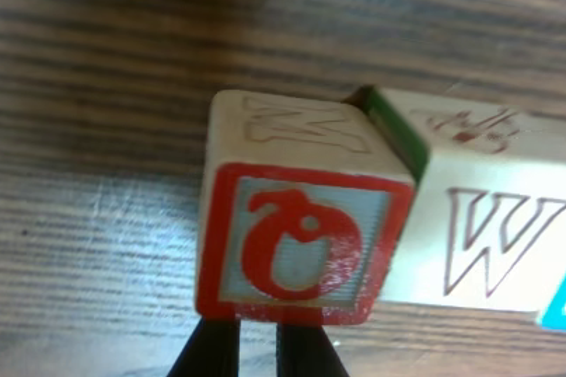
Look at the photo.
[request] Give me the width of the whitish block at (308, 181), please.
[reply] 0.03 m
